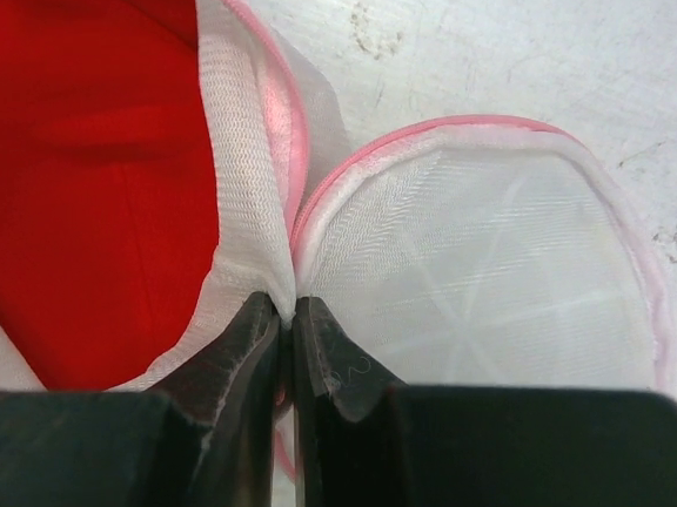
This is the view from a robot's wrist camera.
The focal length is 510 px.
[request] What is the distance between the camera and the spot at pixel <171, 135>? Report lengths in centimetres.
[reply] 19.4
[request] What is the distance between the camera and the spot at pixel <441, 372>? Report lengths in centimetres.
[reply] 20.3
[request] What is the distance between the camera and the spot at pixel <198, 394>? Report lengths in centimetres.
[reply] 7.5
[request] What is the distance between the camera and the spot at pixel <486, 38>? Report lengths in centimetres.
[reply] 21.2
